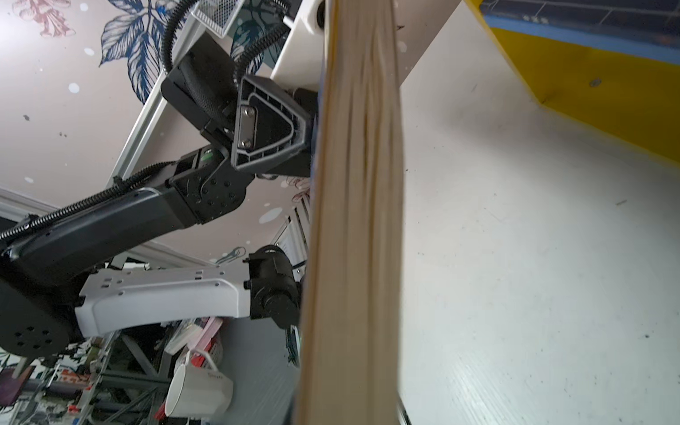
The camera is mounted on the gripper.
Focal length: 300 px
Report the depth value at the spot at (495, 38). That's 0.284 m.
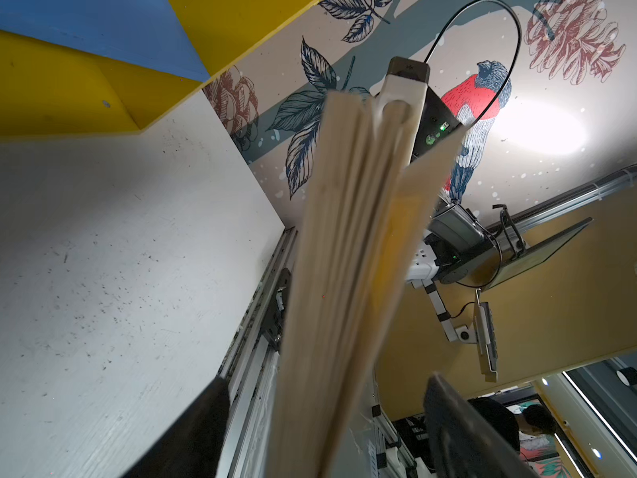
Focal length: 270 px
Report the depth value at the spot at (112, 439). That's 0.240 m.
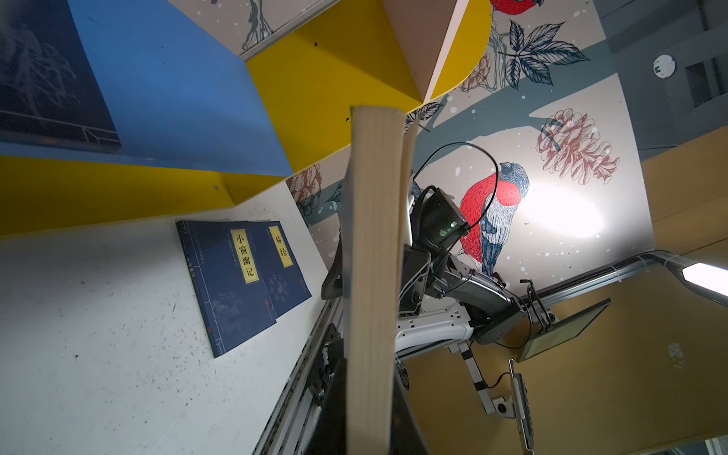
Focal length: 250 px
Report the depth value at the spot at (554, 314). That's 0.790 m.
